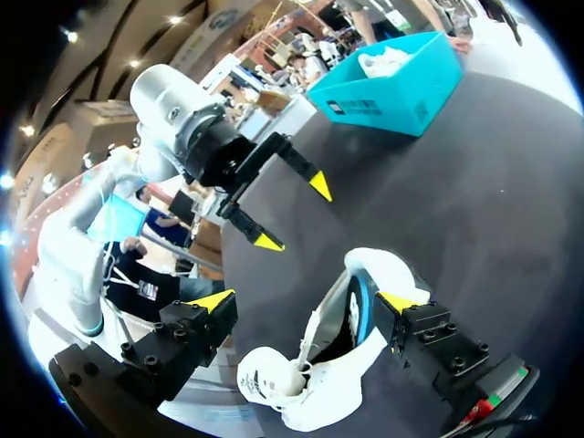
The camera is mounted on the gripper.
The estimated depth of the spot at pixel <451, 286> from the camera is 17.4 cm.
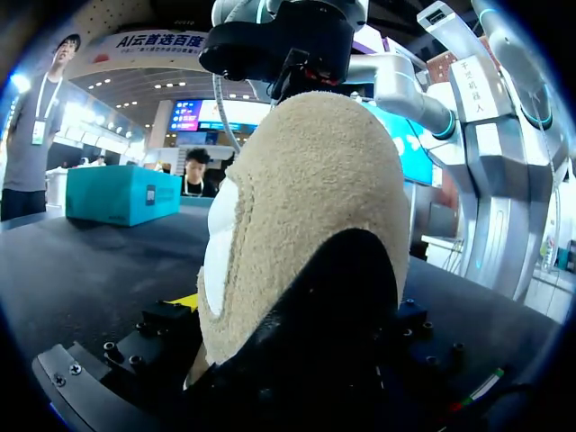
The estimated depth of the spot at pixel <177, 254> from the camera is 24.0 cm.
